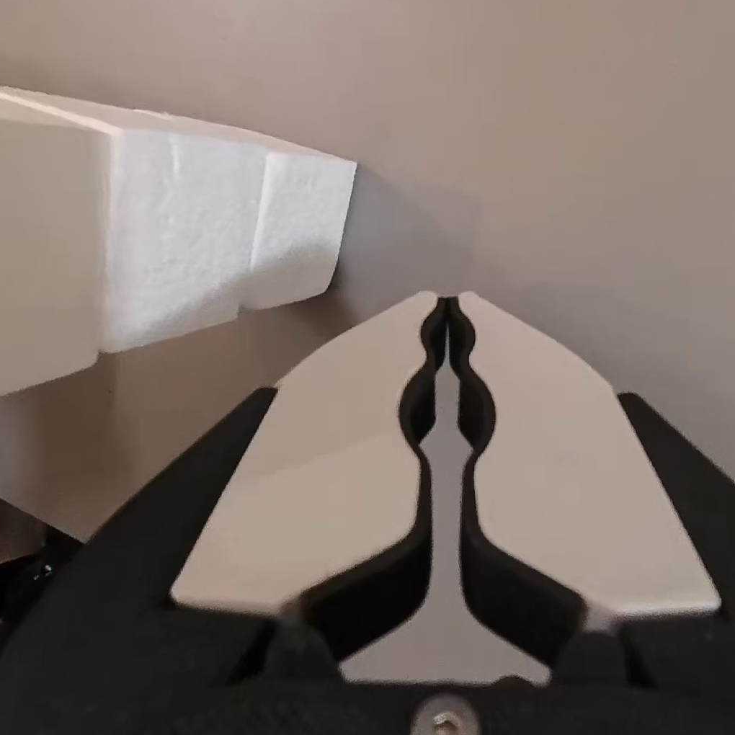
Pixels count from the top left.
[request] Quick check: how far is the surface at (440, 482) from the surface at (666, 27) in cm? Use a full sentence.
[reply] The 3D distance between the surface at (440, 482) and the surface at (666, 27) comes to 16.5 centimetres.
[request] Camera distance of the surface at (440, 482) in cm? Use a full sentence.
[reply] As far as I can tell, the surface at (440, 482) is 21.8 centimetres from the camera.
[request] I'd like to know which is nearer the camera: the surface at (131, 557) or the surface at (39, 79). Use a full sentence.
[reply] Of the surface at (131, 557) and the surface at (39, 79), the one in front from the camera's view is the surface at (131, 557).
[request] Which is closest to the camera between the surface at (666, 27) and the surface at (64, 63)? Use a full sentence.
[reply] For the surface at (666, 27) versus the surface at (64, 63), closer to the camera is the surface at (666, 27).
[request] Find the depth of the surface at (92, 265). Answer in cm. Use a full sentence.
[reply] The distance between the lens and the surface at (92, 265) is 12.3 centimetres.
[request] Distance from the surface at (510, 119) to the surface at (131, 557) in cm? Use a full sentence.
[reply] Measured point to point, the surface at (131, 557) and the surface at (510, 119) are 15.8 centimetres apart.
[request] Camera-to-surface at (510, 119) range in cm? Use a full sentence.
[reply] The z-distance from the camera to the surface at (510, 119) is 17.4 centimetres.
[request] Now find how far the surface at (92, 265) is from the surface at (64, 63). Answer in cm. Use a full sentence.
[reply] The surface at (92, 265) lies at a distance from the surface at (64, 63) of about 17.1 centimetres.
